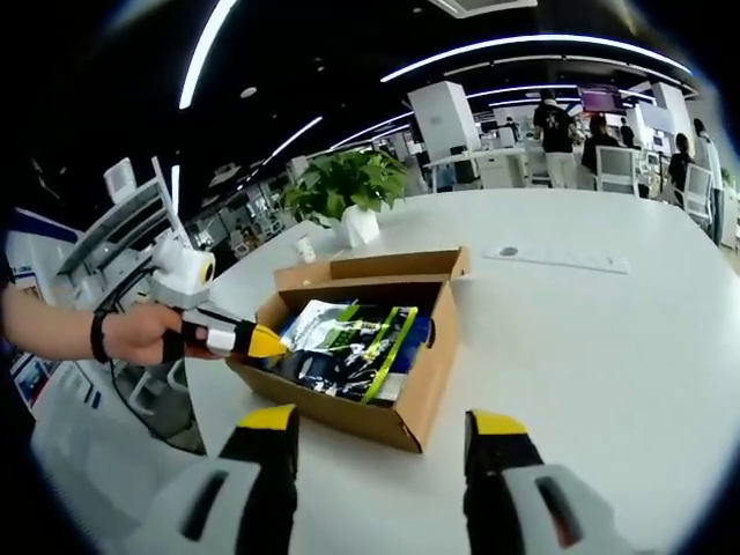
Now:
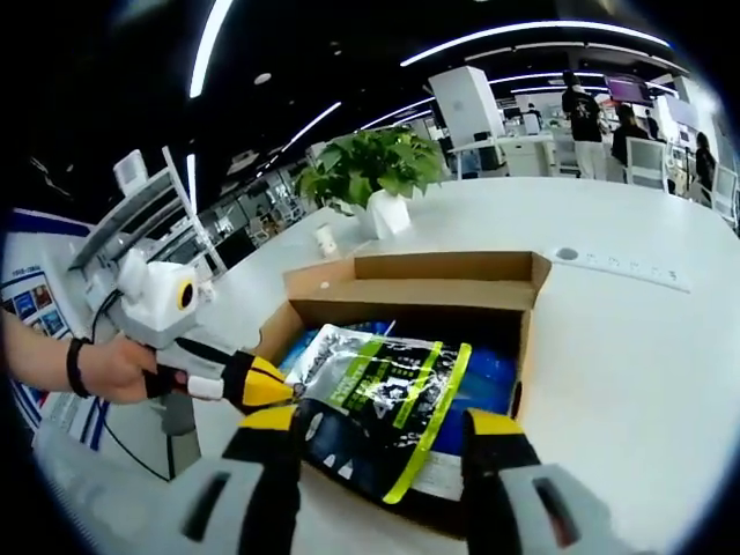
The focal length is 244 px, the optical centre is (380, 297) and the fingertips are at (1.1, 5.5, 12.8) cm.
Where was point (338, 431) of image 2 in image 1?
[325, 366]
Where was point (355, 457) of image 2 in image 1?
[337, 381]
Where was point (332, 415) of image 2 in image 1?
[320, 357]
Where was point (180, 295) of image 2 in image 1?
[205, 271]
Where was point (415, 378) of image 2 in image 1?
[379, 329]
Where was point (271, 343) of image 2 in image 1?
[264, 323]
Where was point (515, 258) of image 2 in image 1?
[456, 254]
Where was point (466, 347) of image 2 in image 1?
[414, 309]
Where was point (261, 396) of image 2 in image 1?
[263, 349]
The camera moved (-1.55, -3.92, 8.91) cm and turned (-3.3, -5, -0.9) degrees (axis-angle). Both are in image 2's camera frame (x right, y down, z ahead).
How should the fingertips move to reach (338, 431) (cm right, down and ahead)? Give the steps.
In image 1: (325, 366)
Lens distortion: too large to triangulate
Depth ≈ 15.3 cm
Right of the camera ≈ -3.0 cm
Down from the camera ≈ 9.5 cm
Offset = (right, down, depth) − fingertips = (-3.0, 9.5, 15.3) − (1.1, 5.5, 12.8) = (-4.1, 4.0, 2.5) cm
Between the fingers? no
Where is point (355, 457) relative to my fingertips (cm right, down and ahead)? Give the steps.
In image 1: (337, 381)
Lens distortion: too large to triangulate
Depth ≈ 13.5 cm
Right of the camera ≈ -1.6 cm
Down from the camera ≈ 10.5 cm
Offset = (right, down, depth) − fingertips = (-1.6, 10.5, 13.5) − (1.1, 5.5, 12.8) = (-2.7, 5.0, 0.7) cm
Between the fingers? no
